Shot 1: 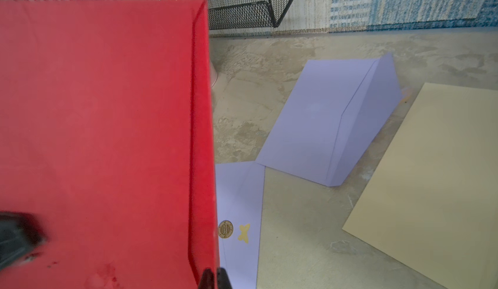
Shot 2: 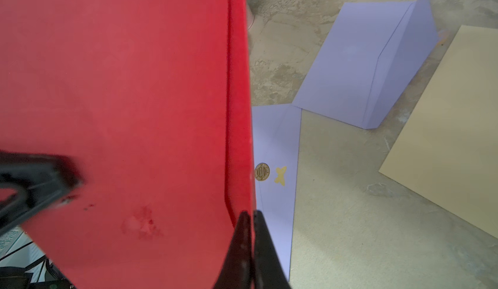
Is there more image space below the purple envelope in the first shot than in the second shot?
no
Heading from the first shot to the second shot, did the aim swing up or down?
down
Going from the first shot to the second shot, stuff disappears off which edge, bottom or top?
top
